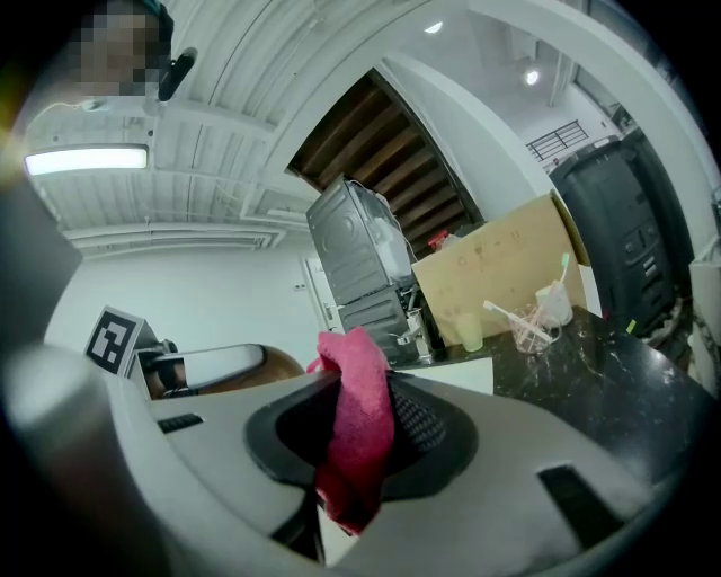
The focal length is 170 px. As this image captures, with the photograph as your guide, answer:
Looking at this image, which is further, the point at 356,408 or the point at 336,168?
the point at 336,168

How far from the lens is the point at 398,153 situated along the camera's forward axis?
1.461 metres

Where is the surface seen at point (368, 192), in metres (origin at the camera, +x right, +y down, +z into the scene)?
(0.057, -0.719, 1.229)

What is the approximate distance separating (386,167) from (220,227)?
212.6 cm

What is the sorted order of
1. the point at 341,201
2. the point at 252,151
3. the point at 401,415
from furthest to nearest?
1. the point at 252,151
2. the point at 341,201
3. the point at 401,415

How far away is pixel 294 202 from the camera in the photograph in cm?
211.5

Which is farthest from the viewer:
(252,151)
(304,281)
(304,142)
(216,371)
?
(304,281)

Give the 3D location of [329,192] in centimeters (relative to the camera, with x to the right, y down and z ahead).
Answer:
(-23.3, -66.9, 113.4)

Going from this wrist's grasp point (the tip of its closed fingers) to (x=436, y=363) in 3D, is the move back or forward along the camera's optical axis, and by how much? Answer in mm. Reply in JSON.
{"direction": "forward", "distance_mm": 357}

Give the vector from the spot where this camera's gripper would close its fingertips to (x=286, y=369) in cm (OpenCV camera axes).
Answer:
(-7.3, 3.7, 5.5)

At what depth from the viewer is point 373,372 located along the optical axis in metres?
0.090

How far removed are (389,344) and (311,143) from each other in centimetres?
204.2

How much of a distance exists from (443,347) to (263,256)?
105.67 inches

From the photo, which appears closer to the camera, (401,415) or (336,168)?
(401,415)

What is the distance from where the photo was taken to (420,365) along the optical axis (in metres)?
0.495

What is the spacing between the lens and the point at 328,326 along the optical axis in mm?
2764

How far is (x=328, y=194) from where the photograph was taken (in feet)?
3.745

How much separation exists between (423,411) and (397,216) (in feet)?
7.790

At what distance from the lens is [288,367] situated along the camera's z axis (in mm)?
163

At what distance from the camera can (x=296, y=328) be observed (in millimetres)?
2374

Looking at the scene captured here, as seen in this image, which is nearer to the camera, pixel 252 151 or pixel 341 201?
pixel 341 201

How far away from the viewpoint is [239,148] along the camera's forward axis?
46.33 inches

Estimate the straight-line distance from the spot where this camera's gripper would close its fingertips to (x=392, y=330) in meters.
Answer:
0.903

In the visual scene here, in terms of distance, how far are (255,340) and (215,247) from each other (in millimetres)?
1410

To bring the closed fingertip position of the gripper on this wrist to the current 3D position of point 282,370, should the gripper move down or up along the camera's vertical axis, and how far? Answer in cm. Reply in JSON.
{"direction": "down", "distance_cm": 3.8}

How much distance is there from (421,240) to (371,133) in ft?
5.251

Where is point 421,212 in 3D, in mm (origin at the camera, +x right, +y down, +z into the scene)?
(771, -921, 2016)
